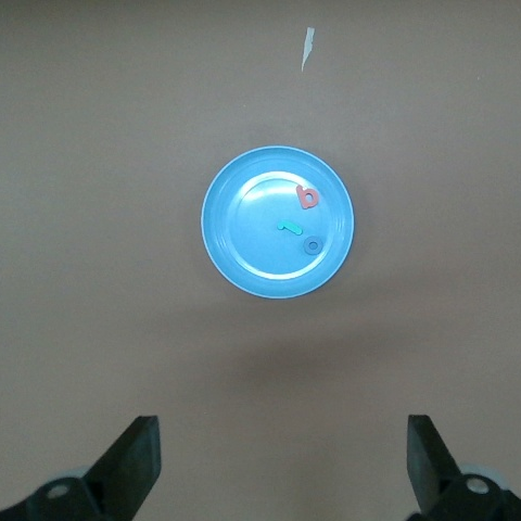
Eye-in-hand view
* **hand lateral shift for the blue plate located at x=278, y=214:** Left by 3.5 centimetres
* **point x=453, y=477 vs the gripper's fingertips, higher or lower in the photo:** Lower
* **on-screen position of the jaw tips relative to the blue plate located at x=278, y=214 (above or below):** Below
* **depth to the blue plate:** 56.3 centimetres
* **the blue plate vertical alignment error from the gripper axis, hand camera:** Up by 9.5 centimetres
